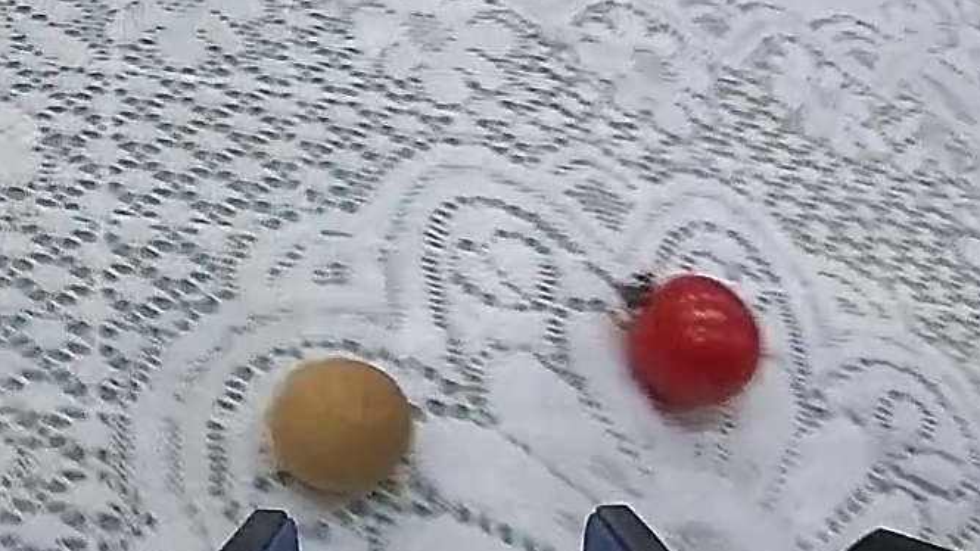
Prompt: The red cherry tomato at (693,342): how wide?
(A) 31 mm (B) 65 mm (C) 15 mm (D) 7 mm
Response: (A)

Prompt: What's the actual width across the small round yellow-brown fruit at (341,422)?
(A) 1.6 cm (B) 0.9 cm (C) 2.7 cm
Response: (C)

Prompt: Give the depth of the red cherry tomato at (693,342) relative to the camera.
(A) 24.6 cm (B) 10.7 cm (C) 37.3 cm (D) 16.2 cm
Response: (A)

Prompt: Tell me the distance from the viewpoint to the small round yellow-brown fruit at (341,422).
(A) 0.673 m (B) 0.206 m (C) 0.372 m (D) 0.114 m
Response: (B)

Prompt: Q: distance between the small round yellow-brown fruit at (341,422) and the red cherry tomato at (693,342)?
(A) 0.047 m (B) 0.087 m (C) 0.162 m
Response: (B)

